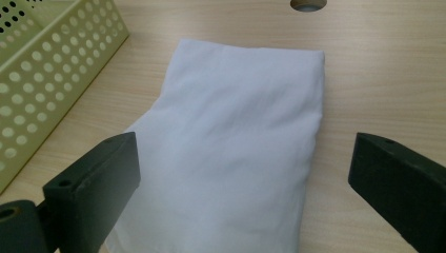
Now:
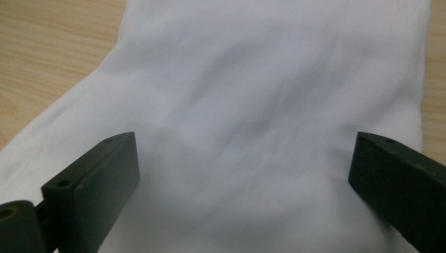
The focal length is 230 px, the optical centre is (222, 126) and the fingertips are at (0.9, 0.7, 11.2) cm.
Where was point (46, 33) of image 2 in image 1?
[123, 95]
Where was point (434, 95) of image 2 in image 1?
[340, 108]
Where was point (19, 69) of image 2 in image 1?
[109, 114]
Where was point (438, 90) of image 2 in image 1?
[343, 105]
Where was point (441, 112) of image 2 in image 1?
[343, 117]
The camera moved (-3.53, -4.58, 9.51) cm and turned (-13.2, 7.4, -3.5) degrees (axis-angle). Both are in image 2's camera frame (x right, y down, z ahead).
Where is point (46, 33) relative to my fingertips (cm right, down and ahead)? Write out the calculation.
In image 1: (123, 95)
Lens distortion: small
With the camera's turn undone = (123, 95) rotated by (13.2, -7.4, 3.5) degrees = (81, 26)
Parallax in x = 81 − 46 = 35 px
Pixels from centre = 81 − 222 = -141 px
Depth = (focal length × move right − pixels from centre × move ahead) / parallax = (230 × (-3.53) − (-141) × 9.51) / 35 = (-811.9 − (-1340.91)) / 35 = 529.01 / 35 = 15.1 cm
Right of the camera ≈ -11.7 cm
Down from the camera ≈ -6.2 cm
Offset = (right, down, depth) − fingertips = (-11.7, -6.2, 15.1) − (0.9, 0.7, 11.2) = (-12.6, -6.9, 3.9) cm
Between the fingers? no
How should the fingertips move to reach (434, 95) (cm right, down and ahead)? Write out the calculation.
In image 1: (340, 108)
Lens distortion: small
With the camera's turn undone = (340, 108) rotated by (13.2, -7.4, 3.5) degrees = (311, 62)
Parallax in x = 311 − 434 = -123 px
Pixels from centre = 311 − 222 = 89 px
Depth = (focal length × move right − pixels from centre × move ahead) / parallax = (230 × (-3.53) − 89 × 9.51) / (-123) = (-811.9 − 846.39) / (-123) = -1658.29 / (-123) = 13.5 cm
Right of the camera ≈ 12.6 cm
Down from the camera ≈ -1.8 cm
Offset = (right, down, depth) − fingertips = (12.6, -1.8, 13.5) − (0.9, 0.7, 11.2) = (11.7, -2.5, 2.3) cm
Between the fingers? no
